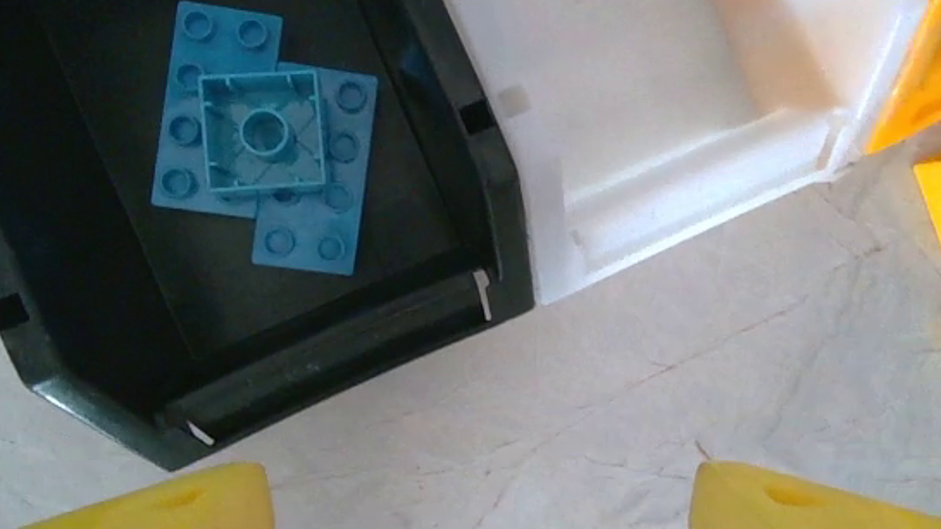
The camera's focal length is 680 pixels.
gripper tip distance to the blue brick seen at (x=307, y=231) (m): 0.135
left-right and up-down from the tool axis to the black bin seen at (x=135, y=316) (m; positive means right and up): [-0.100, -0.033]
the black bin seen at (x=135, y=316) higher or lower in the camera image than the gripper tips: higher
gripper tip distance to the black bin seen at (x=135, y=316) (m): 0.145
